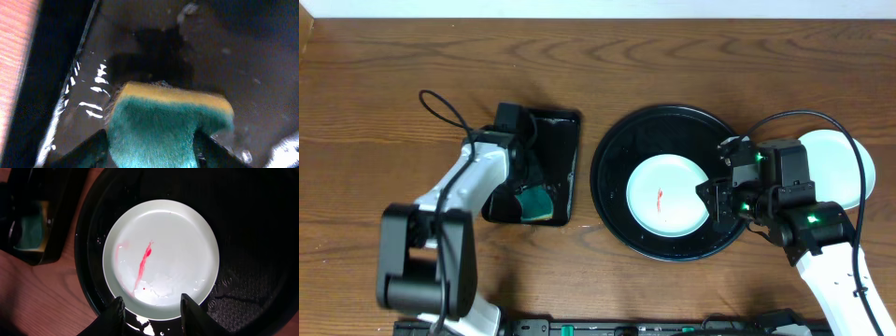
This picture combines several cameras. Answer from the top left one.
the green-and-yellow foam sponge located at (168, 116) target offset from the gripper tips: Right: 11 mm, up: 20 mm and back: 4 mm
